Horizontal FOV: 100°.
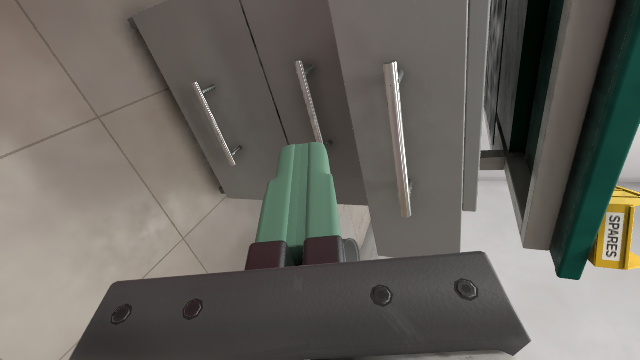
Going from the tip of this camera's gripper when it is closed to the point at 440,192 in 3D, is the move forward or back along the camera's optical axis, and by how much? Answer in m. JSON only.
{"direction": "forward", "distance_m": 0.193}

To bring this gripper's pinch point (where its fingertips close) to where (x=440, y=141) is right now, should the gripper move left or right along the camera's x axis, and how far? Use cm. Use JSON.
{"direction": "right", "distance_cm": 13.3}

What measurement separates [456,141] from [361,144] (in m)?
0.10

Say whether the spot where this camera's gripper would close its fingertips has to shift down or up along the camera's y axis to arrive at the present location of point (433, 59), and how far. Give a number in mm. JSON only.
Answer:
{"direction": "up", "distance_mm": 107}

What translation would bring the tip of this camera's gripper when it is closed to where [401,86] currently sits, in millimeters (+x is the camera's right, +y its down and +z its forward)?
(87, -91, 141)

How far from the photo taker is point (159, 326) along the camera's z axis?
0.06 meters

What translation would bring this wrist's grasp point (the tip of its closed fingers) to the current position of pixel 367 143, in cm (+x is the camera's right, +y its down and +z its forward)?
(6.2, -4.1, 19.2)

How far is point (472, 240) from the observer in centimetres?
170.0

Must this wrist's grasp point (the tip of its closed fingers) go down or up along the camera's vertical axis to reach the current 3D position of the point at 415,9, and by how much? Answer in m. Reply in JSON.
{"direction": "up", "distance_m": 0.142}

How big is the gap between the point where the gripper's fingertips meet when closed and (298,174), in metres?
0.03

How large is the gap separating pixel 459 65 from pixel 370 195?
0.18m

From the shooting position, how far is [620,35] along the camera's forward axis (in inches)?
11.35

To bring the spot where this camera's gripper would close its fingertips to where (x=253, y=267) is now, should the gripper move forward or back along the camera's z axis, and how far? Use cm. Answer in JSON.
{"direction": "back", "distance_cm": 5.6}

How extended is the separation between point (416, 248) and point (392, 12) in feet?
0.98

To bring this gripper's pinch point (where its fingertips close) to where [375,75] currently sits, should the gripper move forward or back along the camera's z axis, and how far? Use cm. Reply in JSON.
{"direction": "forward", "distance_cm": 14.4}

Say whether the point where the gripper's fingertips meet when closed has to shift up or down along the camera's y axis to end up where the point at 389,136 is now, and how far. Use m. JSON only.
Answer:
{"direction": "up", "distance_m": 0.047}

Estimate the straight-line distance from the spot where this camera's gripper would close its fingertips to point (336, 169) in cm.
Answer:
38.7

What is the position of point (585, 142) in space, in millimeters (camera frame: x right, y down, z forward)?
(353, -50, 363)

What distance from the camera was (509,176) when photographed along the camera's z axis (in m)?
0.63

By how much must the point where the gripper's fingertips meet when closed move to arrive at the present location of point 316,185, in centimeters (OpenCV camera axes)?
(0.4, 0.4, -3.5)
